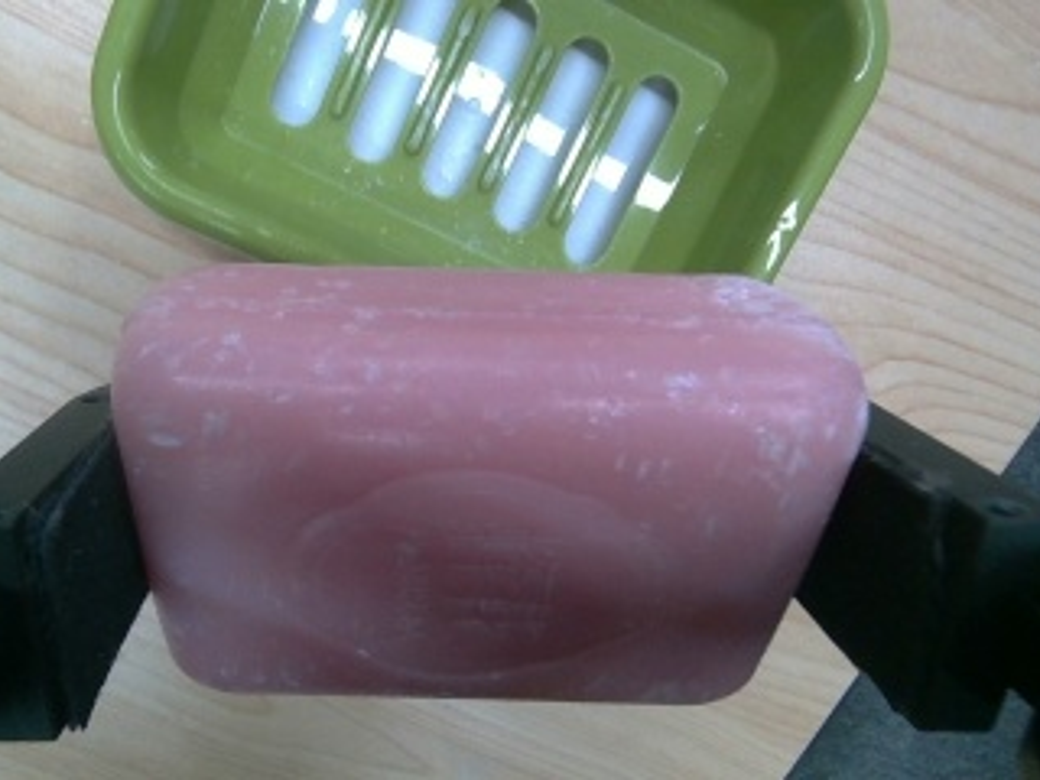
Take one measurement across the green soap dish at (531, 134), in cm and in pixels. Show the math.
Real size ~ 13.2 cm
Opposite edges: (102, 139), (849, 139)
Apparent size = 849 - 102 = 747 px
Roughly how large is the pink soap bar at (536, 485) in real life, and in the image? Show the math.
Real size ~ 7.1 cm
Opposite edges: (129, 475), (837, 493)
Apparent size = sqrt((837 - 129)**2 + (493 - 475)**2) = 708 px
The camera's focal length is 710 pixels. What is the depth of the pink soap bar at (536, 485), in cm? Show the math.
Depth = focal length * real size / apparent size = 710 * 7.1 / 708 = 7.1 cm
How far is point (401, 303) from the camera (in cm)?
6.9
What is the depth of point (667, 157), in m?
0.153
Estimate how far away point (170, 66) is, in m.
0.128
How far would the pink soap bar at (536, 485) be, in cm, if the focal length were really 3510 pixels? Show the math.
Depth = focal length * real size / apparent size = 3510 * 7.1 / 708 = 35.2 cm
